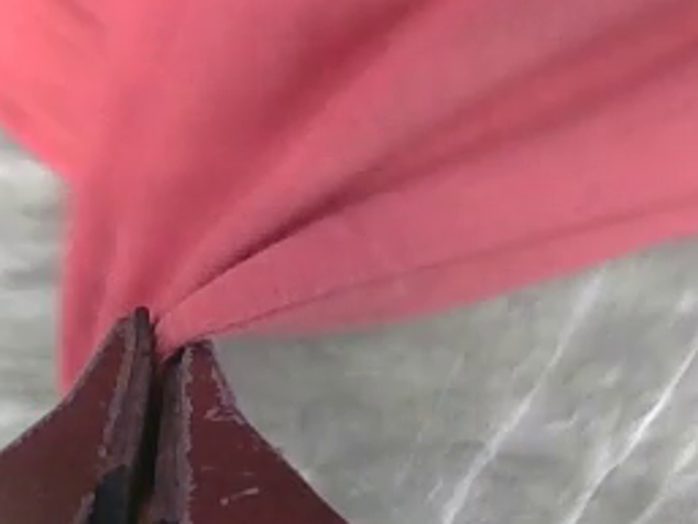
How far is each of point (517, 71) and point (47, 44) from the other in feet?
0.283

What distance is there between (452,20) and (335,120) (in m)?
0.028

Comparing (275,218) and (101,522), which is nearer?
(101,522)

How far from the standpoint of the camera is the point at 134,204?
0.632 ft

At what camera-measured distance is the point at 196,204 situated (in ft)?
0.640

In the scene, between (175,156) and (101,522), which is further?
(175,156)

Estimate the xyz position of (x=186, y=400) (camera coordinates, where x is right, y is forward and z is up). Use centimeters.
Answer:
(-1.7, 11.1, -1.4)

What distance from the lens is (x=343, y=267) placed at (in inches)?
8.14

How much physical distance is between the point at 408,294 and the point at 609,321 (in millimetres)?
48

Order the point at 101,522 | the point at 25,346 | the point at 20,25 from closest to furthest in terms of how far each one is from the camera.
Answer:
the point at 101,522 → the point at 20,25 → the point at 25,346

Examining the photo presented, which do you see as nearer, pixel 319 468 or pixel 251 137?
pixel 251 137

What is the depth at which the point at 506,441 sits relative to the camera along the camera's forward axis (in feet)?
0.785

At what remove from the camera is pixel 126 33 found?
18.5cm

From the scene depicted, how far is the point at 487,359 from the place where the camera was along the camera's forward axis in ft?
0.758

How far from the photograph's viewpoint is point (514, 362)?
23.3 cm

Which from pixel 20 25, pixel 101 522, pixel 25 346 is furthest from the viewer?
pixel 25 346

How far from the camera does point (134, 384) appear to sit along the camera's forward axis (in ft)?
0.380

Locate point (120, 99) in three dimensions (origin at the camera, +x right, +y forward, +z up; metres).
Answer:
(-0.041, 0.187, 0.029)

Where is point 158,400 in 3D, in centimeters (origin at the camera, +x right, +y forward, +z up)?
(-2.2, 11.9, -1.6)

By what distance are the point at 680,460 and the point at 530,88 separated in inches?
3.97

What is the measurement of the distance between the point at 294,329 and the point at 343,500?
0.043m

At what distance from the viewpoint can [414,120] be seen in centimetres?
19.8

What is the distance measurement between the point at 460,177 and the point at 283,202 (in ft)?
0.116
